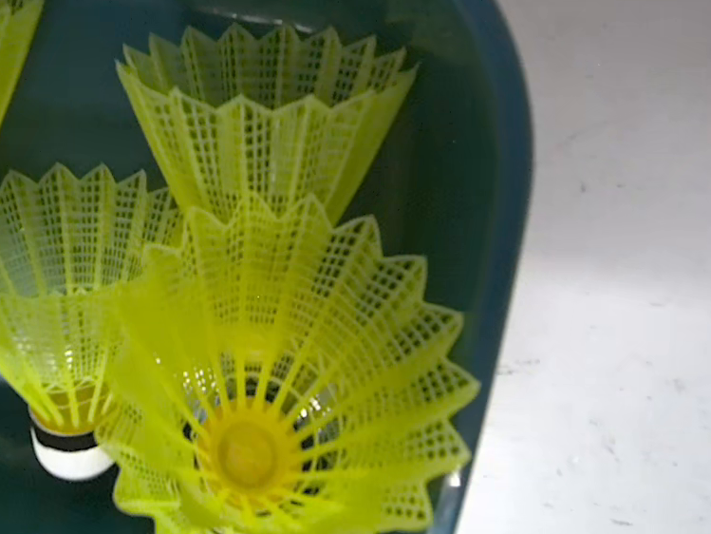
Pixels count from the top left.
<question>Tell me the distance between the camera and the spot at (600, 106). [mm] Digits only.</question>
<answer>179</answer>
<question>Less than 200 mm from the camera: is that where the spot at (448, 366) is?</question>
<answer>Yes</answer>
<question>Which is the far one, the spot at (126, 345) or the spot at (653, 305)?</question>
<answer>spot at (653, 305)</answer>
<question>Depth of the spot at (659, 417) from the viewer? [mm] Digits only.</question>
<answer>200</answer>
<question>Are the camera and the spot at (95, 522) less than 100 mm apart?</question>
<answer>No</answer>
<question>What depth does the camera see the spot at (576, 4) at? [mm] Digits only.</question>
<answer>173</answer>
